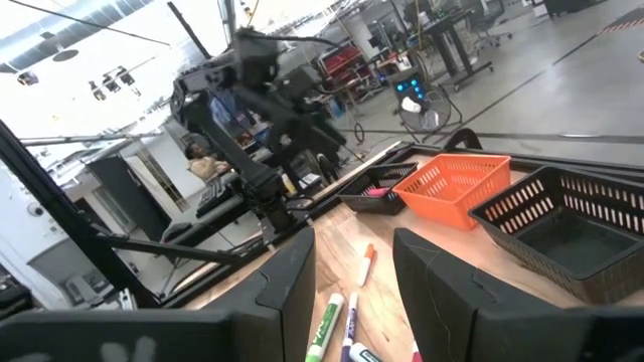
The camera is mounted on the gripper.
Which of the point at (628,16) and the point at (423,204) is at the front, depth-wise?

the point at (423,204)

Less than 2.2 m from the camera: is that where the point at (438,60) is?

no

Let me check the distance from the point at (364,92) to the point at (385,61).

0.4 m

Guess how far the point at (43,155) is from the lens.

3.5 m

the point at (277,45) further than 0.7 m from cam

no

